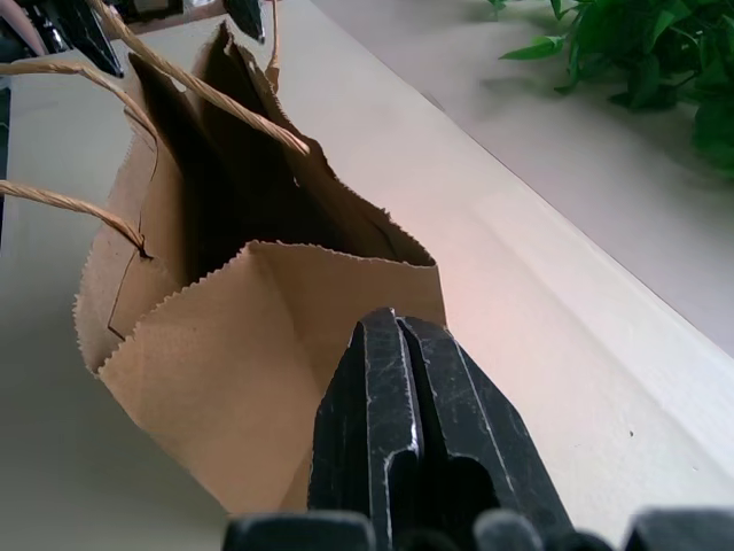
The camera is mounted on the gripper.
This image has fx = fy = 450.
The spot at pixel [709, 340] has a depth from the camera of 25.0 cm.
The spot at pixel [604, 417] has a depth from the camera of 22.3 cm.
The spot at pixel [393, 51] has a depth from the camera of 48.4 cm.
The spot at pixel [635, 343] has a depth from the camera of 25.0 cm.
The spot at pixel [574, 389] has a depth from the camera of 23.3 cm.
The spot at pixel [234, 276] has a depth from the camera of 13.2 cm.
